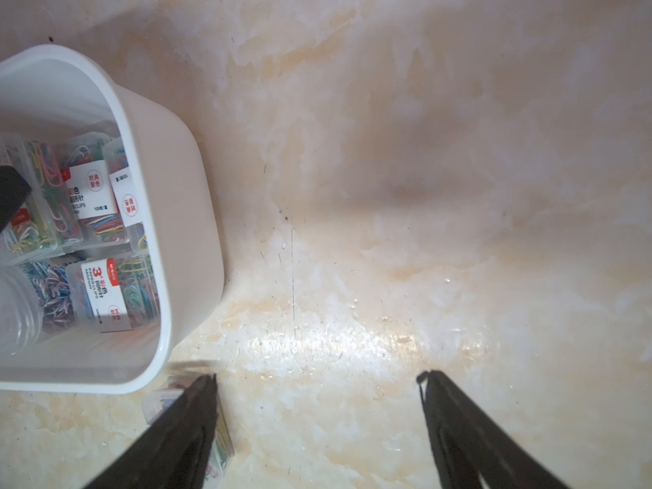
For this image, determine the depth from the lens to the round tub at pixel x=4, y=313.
~0.178 metres.
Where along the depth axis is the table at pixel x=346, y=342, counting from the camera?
~0.182 metres.
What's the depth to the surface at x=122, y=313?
~0.188 metres.
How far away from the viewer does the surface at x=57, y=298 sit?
~0.196 metres.
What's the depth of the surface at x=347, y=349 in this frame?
~0.183 metres.
